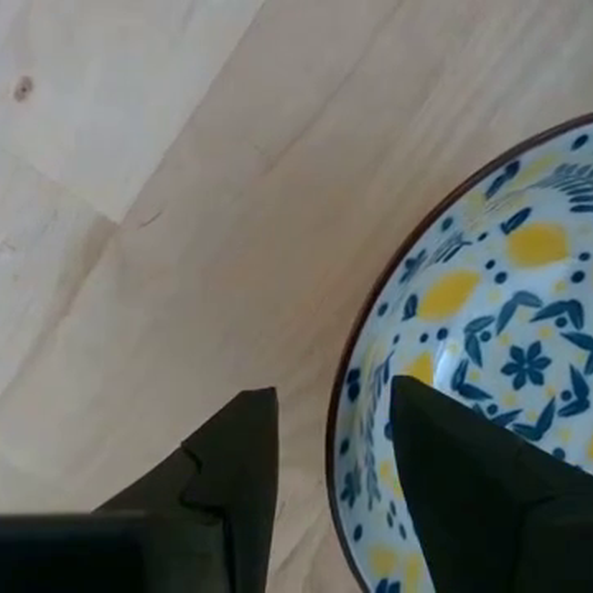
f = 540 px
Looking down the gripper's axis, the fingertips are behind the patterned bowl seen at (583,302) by 1.1 inches.
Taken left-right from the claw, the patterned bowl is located 2.6 inches right.
